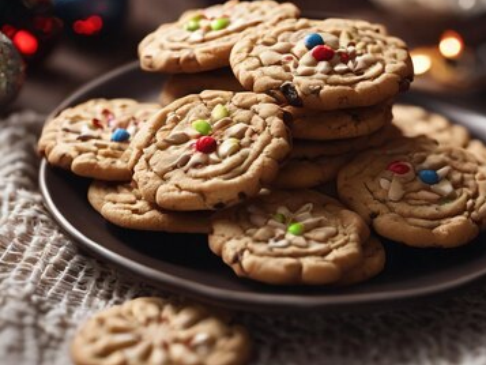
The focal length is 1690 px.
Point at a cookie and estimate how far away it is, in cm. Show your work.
Pixel: (323, 63)
Edges: (230, 57), (411, 68)
Span in pixels = √((411 - 230)² + (68 - 57)²) = 181 px
Real span ≈ 8.3 cm
Depth = focal length × real span / span in pixels = 1690 × 8.3 / 181 = 77.5 cm
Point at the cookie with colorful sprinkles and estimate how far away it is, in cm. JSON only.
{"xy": [421, 192], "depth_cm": 75.7}
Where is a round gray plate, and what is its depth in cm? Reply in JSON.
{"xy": [236, 292], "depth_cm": 71.8}
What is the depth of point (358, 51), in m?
0.791
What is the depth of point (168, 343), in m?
0.718
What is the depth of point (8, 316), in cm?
73.8
